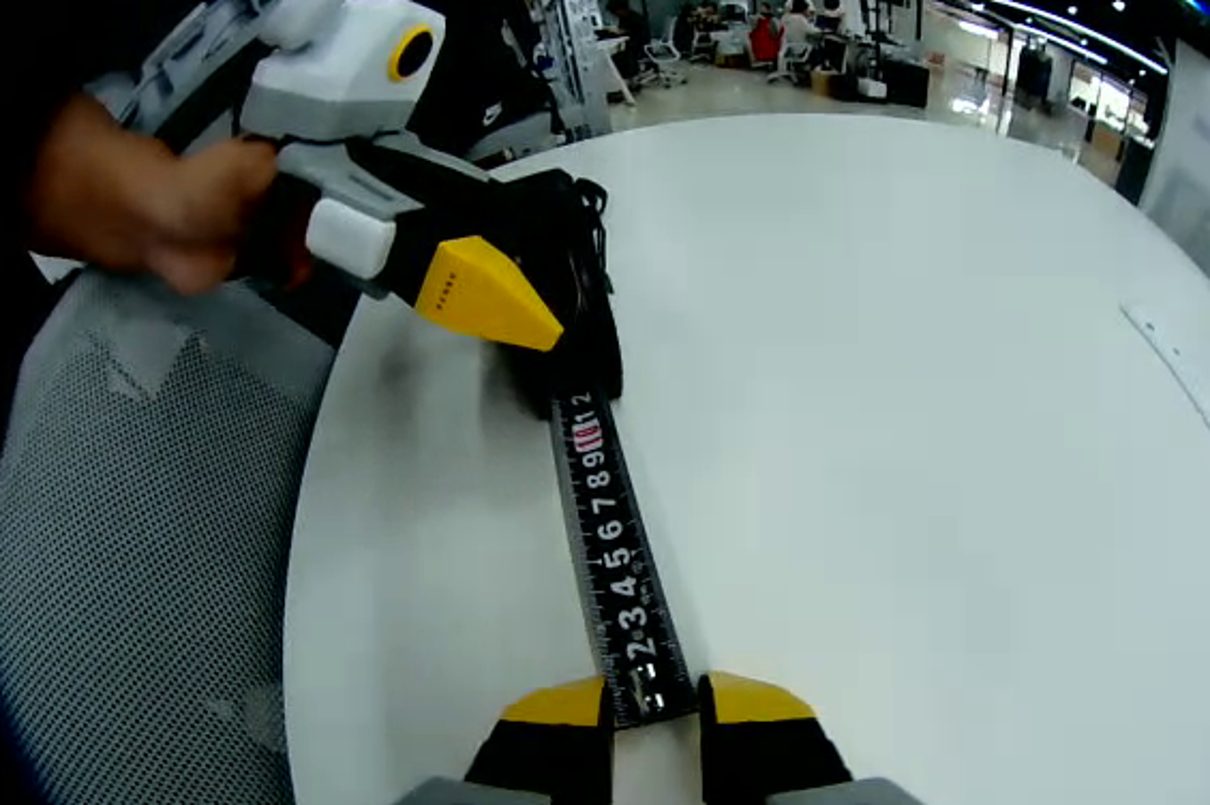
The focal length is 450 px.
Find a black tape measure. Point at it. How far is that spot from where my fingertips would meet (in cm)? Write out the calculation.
Where the fingertips would meet: pixel (671, 671), depth ≈ 12.5 cm
Black tape measure: pixel (632, 630), depth ≈ 12.3 cm
Ahead = object depth - fingertip depth = 12.3 - 12.5 = -0.2 cm
Right of the fingertips ≈ -1.1 cm
Down from the fingertips ≈ -1.5 cm
Total distance = √(ahead² + right² + down²) = √((-0.2)² + (-1.1)² + (-1.5)²) = 1.9 cm
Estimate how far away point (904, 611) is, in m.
0.126
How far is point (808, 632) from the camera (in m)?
0.128
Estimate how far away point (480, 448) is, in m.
0.184
